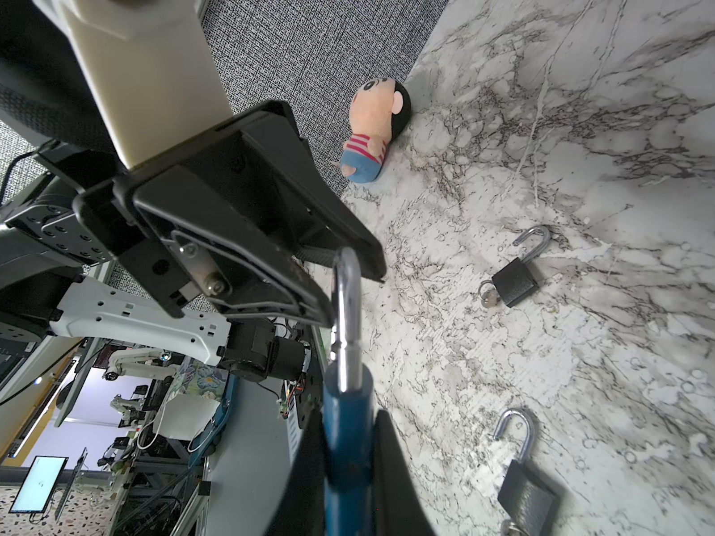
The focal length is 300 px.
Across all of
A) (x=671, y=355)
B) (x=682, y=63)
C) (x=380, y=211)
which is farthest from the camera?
(x=380, y=211)

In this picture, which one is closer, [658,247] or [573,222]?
[658,247]

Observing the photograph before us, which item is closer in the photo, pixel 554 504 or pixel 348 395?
pixel 348 395

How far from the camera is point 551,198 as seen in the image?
10.28 inches

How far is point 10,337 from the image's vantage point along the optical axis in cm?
34.2

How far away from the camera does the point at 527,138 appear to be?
302 millimetres

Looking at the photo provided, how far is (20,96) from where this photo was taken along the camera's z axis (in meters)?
0.132

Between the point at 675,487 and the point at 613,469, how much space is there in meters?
0.025

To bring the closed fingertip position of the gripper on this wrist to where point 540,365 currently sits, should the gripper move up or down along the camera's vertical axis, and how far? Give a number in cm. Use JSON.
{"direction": "down", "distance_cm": 2.1}

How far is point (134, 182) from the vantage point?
0.348 feet

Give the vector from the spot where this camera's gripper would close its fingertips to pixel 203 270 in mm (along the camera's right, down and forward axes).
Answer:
(-64, -46, 31)

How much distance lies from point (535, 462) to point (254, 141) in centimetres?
25.3

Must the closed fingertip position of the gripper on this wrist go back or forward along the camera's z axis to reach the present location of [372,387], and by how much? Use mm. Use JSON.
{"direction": "back", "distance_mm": 18}

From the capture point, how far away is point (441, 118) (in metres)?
0.447

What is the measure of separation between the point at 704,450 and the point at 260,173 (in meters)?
0.250

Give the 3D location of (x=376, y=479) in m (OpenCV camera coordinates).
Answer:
(0.004, 0.045, 0.069)

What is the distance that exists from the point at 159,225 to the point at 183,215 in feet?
0.056

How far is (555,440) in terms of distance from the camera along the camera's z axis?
204 mm

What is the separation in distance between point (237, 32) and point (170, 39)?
0.593 m

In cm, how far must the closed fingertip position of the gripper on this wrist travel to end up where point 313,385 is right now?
40.6

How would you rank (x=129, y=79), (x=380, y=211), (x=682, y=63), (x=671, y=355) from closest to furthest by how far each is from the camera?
(x=129, y=79) → (x=671, y=355) → (x=682, y=63) → (x=380, y=211)

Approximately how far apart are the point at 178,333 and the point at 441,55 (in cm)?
59.3

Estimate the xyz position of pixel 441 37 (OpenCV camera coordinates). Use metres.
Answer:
(0.154, -0.398, 0.538)

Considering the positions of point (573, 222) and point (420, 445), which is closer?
point (573, 222)

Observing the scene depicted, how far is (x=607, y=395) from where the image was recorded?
18.9cm

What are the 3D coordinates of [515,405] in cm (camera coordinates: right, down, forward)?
(11.9, 9.7, 23.1)

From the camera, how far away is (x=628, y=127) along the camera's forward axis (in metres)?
0.228
